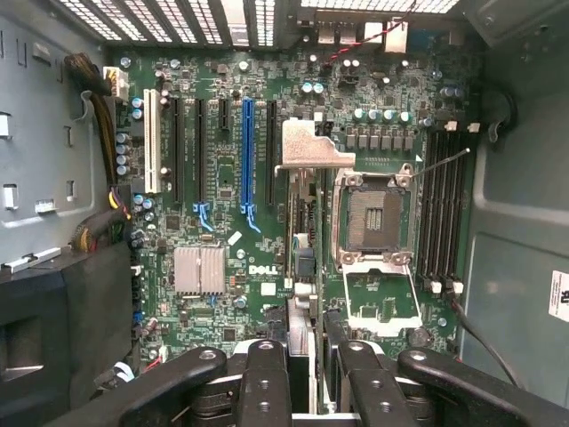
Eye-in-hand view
Taking its longest dimension, the open processor socket at (x=373, y=217) measures about 13.9 cm.
The estimated width of the open processor socket at (x=373, y=217) is 7.5 cm.
Along the camera's viewing axis, the motherboard at (x=222, y=294) is 32.1 cm out.
The open processor socket at (x=373, y=217) appears at a camera distance of 32.0 cm.
